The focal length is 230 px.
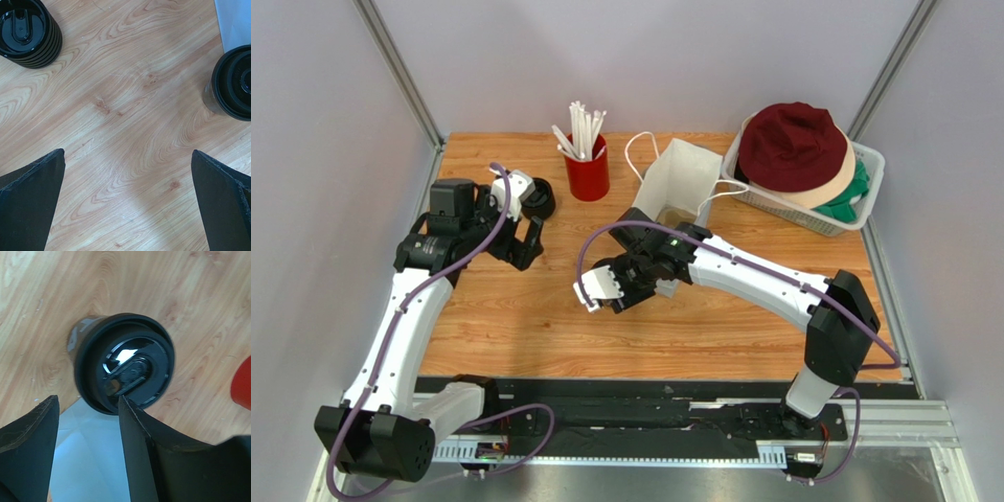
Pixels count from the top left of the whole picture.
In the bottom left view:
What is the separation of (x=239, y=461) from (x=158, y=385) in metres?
0.158

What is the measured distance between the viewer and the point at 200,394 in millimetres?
395

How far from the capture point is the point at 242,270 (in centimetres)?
33.4

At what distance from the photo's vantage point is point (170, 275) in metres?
0.284

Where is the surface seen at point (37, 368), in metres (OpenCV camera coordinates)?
(-0.101, -0.009, 0.248)

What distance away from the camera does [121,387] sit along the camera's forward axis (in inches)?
7.19

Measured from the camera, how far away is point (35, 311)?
224 mm

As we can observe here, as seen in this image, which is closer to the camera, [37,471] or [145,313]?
[37,471]

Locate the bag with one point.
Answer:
(89,459)

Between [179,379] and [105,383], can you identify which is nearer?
[105,383]

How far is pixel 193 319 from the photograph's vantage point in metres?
0.327

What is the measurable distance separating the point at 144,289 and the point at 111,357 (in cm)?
14.6

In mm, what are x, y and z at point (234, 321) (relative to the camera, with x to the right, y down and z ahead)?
(161, -82, 366)

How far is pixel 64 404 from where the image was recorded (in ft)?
0.926

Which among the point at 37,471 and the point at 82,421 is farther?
the point at 82,421

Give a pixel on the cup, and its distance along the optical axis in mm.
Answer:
(123, 368), 174 mm

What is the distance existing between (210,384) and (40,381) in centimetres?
27.7

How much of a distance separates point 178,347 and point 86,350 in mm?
199

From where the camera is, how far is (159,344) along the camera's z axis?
0.181 m
